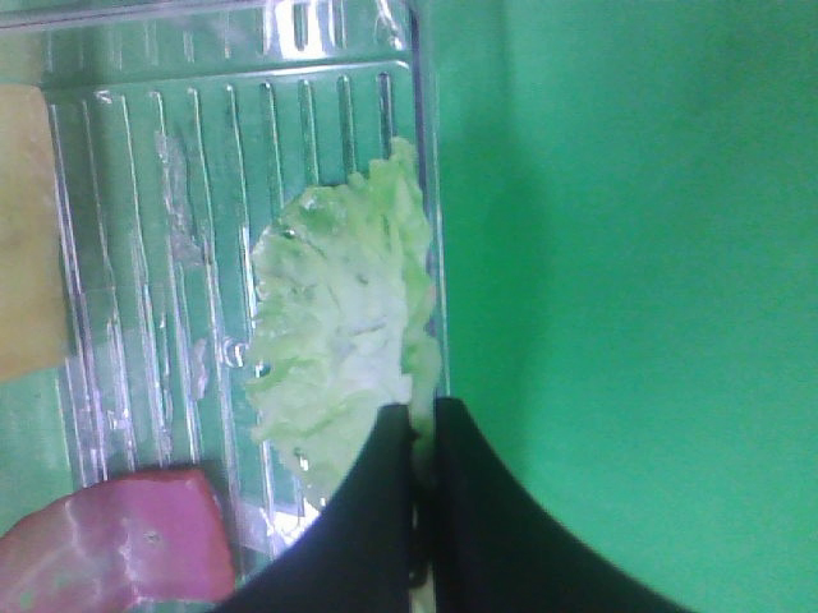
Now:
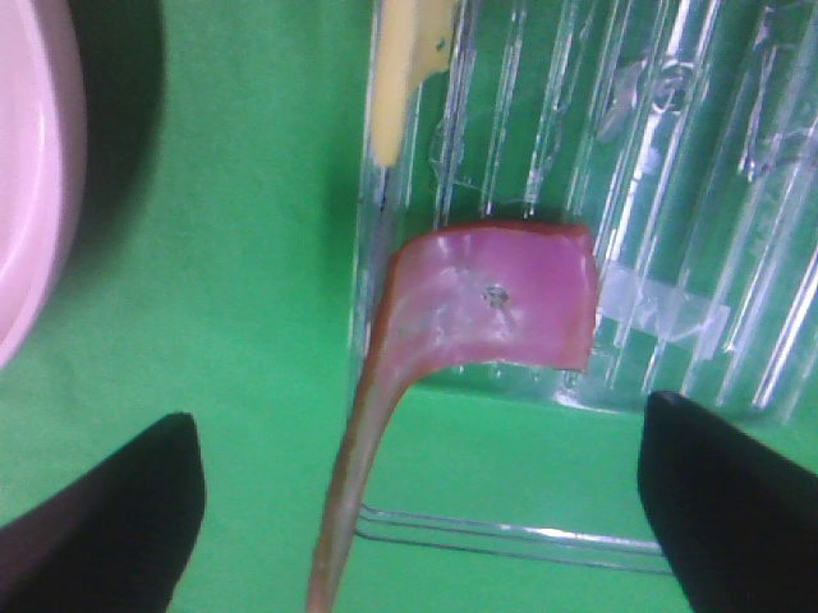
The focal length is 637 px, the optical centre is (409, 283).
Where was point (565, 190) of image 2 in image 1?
[188, 441]
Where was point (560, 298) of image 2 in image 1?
[189, 535]
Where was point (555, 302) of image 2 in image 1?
[186, 539]
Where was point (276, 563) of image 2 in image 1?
out of view
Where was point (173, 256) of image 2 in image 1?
out of view
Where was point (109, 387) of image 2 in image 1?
out of view
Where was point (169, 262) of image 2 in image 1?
out of view
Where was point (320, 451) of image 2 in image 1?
out of view
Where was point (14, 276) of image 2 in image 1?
out of view
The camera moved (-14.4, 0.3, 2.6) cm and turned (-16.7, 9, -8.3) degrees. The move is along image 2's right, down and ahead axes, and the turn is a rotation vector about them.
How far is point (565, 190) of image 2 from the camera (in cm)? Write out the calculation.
Same point in image 1: (188, 441)
Lens distortion: small
With the camera's turn undone = (188, 441) rotated by (16.7, -9, 8.3) degrees = (66, 214)
Disparity in x = 66 - 565 = -499 px
Pixels from centre = 66 - 409 = -343 px
Depth = (focal length * move right - pixels from centre * move ahead) / disparity = (637 * (-14.4) - (-343) * 2.6) / (-499) = (-9172.8 - (-891.8)) / (-499) = -8281 / (-499) = 16.6 cm
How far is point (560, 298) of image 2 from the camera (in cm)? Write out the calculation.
Same point in image 1: (189, 535)
Lens distortion: small
With the camera's turn undone = (189, 535) rotated by (16.7, -9, 8.3) degrees = (66, 307)
Disparity in x = 66 - 560 = -494 px
Pixels from centre = 66 - 409 = -343 px
Depth = (focal length * move right - pixels from centre * move ahead) / disparity = (637 * (-14.4) - (-343) * 2.6) / (-494) = (-9172.8 - (-891.8)) / (-494) = -8281 / (-494) = 16.8 cm
